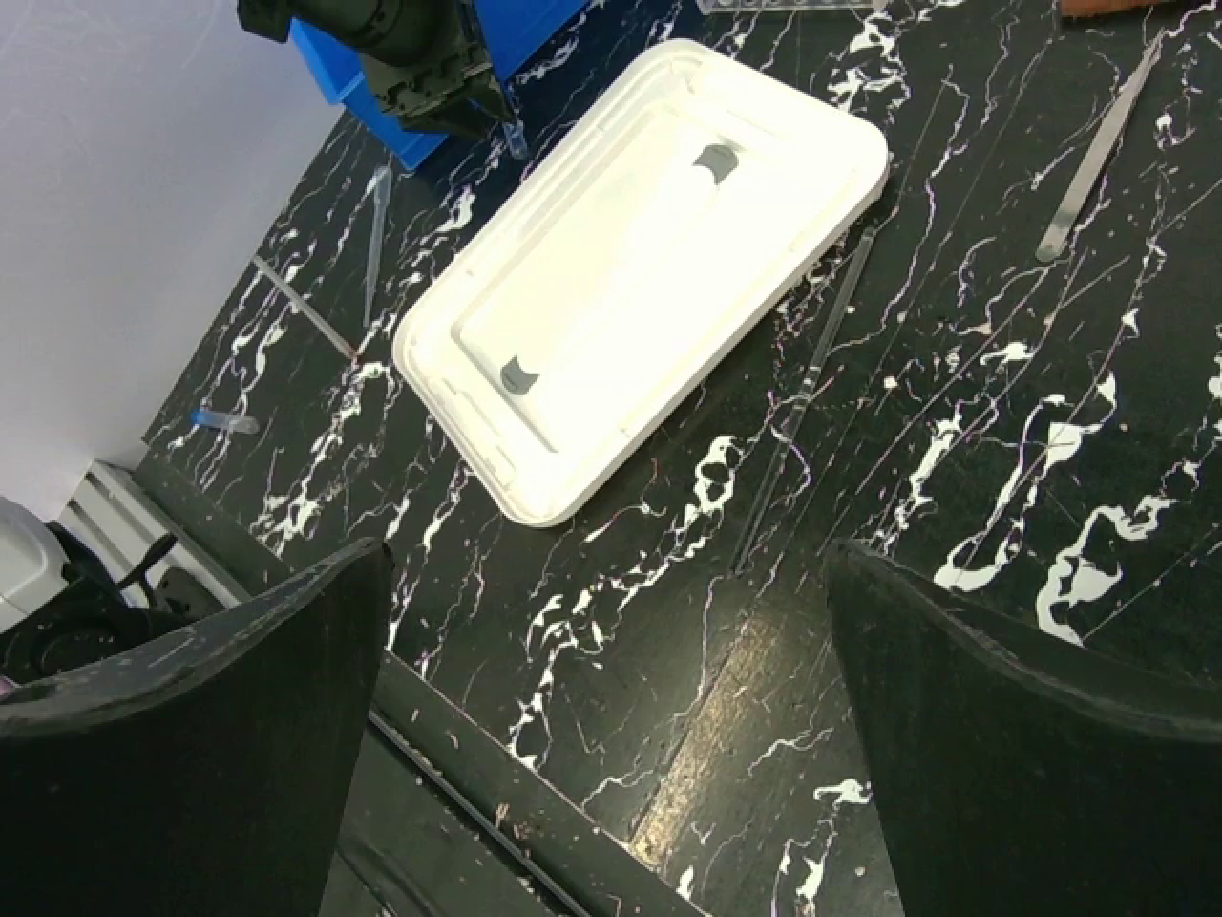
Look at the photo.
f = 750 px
To head to the blue bin @ <520, 33>, should the white lid @ <631, 262> move down or up in the image? -> up
Does the metal rod @ <302, 306> appear to the left or to the right of the blue bin @ <520, 33> in the frame? -> left
If the robot picked up the white lid @ <631, 262>, would it need to carry it left or right to reach the metal rod @ <302, 306>? -> left
Ignoring horizontal offset, is the metal rod @ <302, 306> down or up from the blue bin @ <520, 33> in the frame? -> down
Based on the image, is the white lid @ <631, 262> more than 40 centimeters across? -> no
